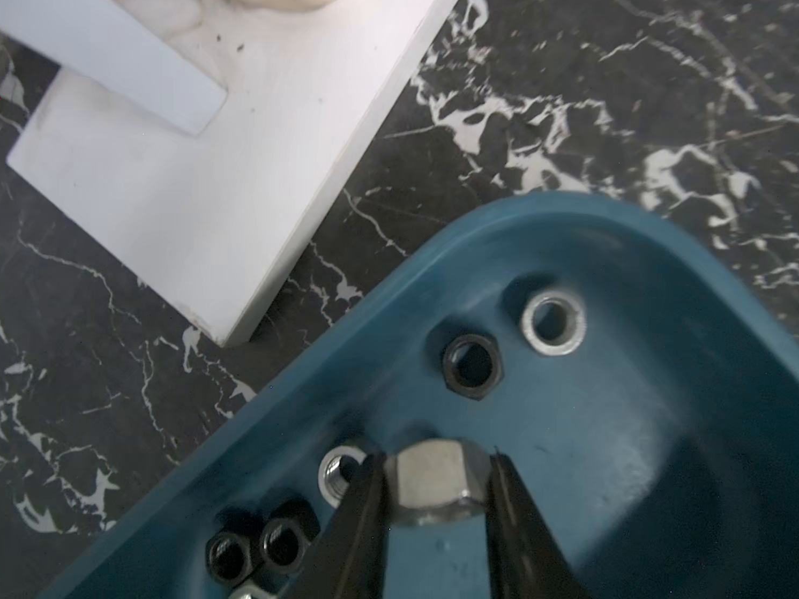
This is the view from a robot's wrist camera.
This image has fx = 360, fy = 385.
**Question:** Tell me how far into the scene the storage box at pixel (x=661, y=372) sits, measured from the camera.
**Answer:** about 14.2 cm

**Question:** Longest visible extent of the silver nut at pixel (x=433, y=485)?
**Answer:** about 2.3 cm

